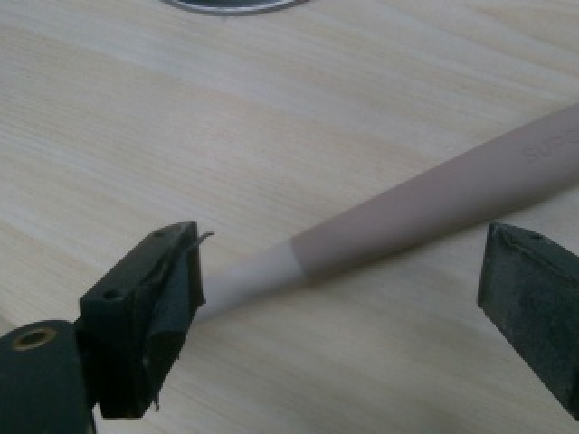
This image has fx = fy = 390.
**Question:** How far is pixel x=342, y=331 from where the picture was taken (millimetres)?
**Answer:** Somewhere near 130 mm.

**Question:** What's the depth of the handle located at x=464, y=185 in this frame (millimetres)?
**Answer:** About 126 mm from the camera.

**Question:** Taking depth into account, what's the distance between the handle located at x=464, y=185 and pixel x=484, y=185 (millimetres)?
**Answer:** Best guess: 6 mm.

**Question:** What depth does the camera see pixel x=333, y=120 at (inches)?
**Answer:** The camera is 5.8 in from pixel x=333, y=120.

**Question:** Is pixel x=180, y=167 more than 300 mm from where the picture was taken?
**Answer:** no

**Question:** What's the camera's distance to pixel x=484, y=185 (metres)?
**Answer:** That's 0.125 m.

